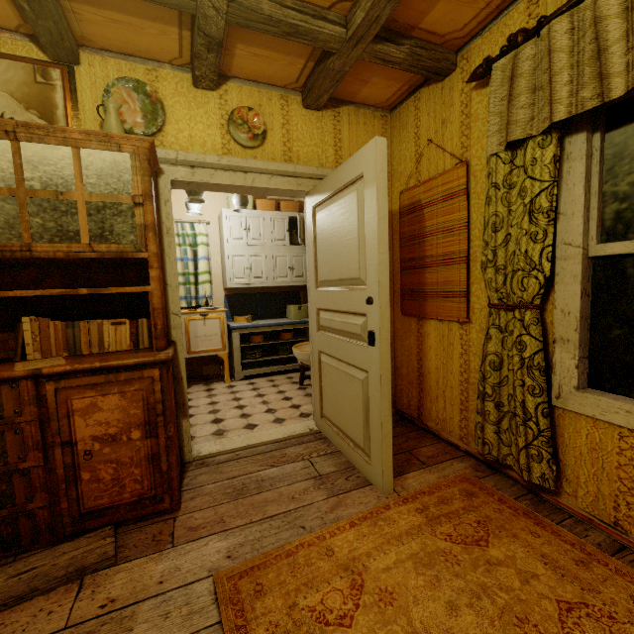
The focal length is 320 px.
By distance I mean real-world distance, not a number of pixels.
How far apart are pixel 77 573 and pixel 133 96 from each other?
2.79m

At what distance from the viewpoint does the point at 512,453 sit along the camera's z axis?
196 cm

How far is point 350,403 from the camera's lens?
7.42 ft

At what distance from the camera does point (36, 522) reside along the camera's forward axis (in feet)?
5.42

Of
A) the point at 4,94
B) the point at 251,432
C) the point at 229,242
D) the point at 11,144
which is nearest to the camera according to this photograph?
the point at 11,144

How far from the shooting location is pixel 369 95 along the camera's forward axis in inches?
107

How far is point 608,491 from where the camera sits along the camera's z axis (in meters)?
1.59

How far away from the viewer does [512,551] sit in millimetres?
1518

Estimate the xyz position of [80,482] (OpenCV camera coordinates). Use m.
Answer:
(-1.28, 0.90, 1.71)

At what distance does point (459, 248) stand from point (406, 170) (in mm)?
974

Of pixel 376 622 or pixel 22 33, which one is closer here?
pixel 376 622

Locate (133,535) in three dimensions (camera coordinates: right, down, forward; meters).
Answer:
(-1.00, 1.19, 1.73)

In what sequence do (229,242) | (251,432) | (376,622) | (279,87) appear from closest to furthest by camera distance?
(376,622) < (279,87) < (251,432) < (229,242)

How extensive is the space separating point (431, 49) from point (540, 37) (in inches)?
31.2

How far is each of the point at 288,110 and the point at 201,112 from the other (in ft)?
2.28

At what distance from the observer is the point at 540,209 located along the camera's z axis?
1689 mm

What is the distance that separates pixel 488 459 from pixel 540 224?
1.59 meters

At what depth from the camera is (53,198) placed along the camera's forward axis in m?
1.69

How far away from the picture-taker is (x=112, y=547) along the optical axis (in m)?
1.60

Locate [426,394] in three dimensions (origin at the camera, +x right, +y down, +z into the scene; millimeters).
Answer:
(962, 683, 2785)

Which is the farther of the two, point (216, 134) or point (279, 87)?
point (279, 87)

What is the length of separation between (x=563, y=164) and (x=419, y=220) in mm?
1098

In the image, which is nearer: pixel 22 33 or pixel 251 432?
pixel 22 33
